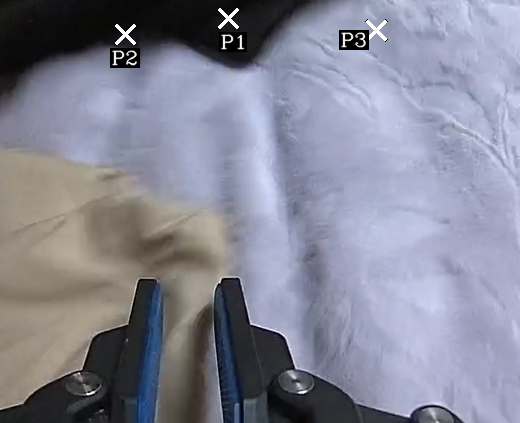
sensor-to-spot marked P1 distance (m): 0.210
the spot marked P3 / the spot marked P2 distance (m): 0.127
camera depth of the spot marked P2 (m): 0.223
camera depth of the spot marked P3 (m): 0.200
